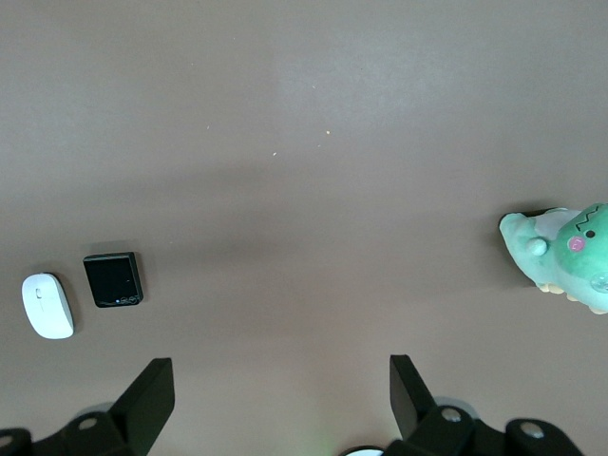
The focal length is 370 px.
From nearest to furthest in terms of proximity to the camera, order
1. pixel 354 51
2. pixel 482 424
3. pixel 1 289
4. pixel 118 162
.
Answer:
pixel 482 424 < pixel 354 51 < pixel 118 162 < pixel 1 289

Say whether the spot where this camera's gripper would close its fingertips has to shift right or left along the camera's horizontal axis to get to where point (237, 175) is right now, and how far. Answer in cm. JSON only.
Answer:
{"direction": "left", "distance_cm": 8.8}

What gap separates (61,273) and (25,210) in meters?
0.105

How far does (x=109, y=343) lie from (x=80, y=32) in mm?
461

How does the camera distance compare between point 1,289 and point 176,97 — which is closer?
point 176,97

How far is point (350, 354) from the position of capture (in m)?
0.609

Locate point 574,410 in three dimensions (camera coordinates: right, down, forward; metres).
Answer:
(0.475, 0.322, 0.646)

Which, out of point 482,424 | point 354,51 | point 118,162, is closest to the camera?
point 482,424

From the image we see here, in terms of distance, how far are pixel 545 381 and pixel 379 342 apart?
0.305m

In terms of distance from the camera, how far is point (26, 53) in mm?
478

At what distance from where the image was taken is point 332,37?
0.478m

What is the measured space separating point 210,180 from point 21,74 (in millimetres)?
280

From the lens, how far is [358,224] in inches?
21.58

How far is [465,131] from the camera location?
51.3cm

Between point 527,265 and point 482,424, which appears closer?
point 482,424

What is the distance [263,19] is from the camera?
0.471 metres

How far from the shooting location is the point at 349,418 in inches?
25.36

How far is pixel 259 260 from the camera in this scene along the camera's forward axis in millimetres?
562

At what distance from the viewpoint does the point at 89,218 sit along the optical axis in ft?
1.774

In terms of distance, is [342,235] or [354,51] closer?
[354,51]

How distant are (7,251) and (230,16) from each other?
478 mm

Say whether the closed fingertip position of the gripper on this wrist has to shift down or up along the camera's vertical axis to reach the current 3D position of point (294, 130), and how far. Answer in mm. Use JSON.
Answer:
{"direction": "up", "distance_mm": 197}

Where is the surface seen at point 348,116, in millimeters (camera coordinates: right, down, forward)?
(58, -156, 506)

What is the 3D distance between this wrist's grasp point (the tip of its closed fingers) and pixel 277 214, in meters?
0.389

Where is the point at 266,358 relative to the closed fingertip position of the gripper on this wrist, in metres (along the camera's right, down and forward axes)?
(-0.055, 0.154, 0.445)

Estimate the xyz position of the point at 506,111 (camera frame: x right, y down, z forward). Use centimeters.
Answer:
(27.9, -16.4, 50.7)

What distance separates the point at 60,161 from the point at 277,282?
1.173 ft
